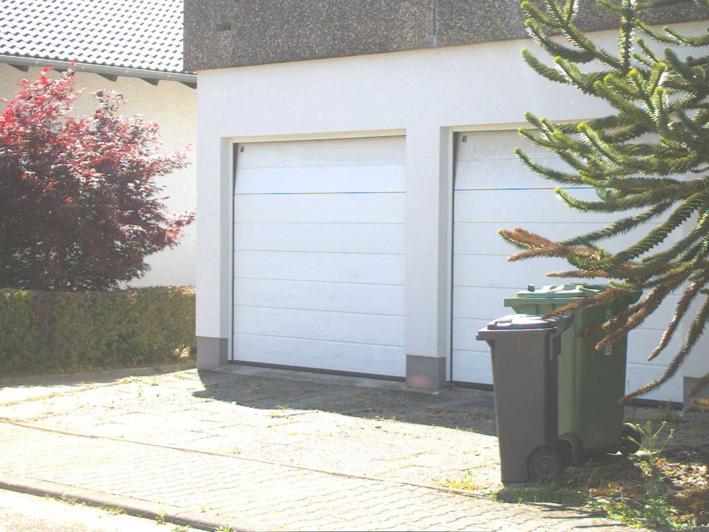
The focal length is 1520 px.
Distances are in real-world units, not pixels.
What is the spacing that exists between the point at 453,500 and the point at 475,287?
4306 millimetres

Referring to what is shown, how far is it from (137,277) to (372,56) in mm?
5544

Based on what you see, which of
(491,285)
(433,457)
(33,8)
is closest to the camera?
(433,457)

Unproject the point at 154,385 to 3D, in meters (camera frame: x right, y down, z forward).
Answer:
(-1.82, 1.08, 13.84)

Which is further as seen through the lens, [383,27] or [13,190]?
[13,190]

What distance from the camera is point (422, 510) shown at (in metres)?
8.18

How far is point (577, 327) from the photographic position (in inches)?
338

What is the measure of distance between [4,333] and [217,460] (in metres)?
6.12

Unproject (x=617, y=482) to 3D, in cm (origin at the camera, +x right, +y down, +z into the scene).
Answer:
(154, 126, 890)

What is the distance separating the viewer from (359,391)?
1292cm

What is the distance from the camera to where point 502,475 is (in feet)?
29.9

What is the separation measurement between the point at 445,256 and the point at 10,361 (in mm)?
5556

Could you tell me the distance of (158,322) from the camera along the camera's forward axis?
16.9 m

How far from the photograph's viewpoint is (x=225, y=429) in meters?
10.9

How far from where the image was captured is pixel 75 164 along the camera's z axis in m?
16.4

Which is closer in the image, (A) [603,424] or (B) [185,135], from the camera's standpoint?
(A) [603,424]

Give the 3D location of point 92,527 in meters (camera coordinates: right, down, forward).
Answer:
(-1.37, 1.36, 7.95)

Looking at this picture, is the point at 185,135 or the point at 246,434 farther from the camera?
the point at 185,135

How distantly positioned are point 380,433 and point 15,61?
10250mm

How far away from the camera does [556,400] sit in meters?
8.54

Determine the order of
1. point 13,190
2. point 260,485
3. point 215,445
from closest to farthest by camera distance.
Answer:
1. point 260,485
2. point 215,445
3. point 13,190

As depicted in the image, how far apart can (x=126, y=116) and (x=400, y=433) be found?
27.1ft

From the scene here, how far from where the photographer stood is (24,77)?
20.0 metres
